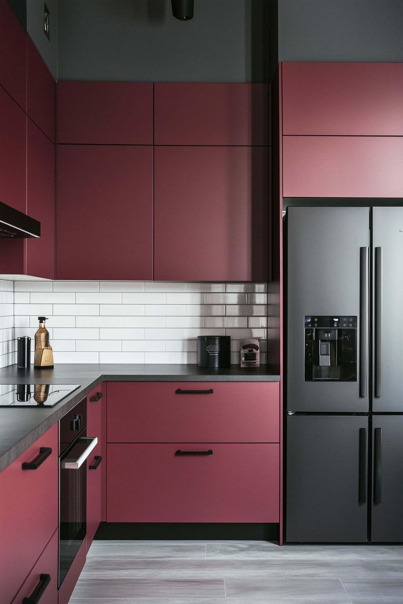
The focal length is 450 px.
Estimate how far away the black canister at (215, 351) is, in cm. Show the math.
Endpoints: (197, 352), (230, 352)
Physical size ≈ 20.1 cm
Size in the image = 230 - 197 = 33 px
Depth = focal length × physical size / size in the image = 450 × 20.1 / 33 = 274.1 cm
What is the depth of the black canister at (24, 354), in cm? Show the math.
Endpoints: (23, 336), (23, 368)
Physical size ≈ 18.8 cm
Size in the image = 368 - 336 = 32 px
Depth = focal length × physical size / size in the image = 450 × 18.8 / 32 = 264.4 cm
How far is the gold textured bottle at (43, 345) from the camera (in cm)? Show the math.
Endpoints: (43, 316), (43, 367)
Physical size ≈ 30.5 cm
Size in the image = 367 - 316 = 51 px
Depth = focal length × physical size / size in the image = 450 × 30.5 / 51 = 269.1 cm
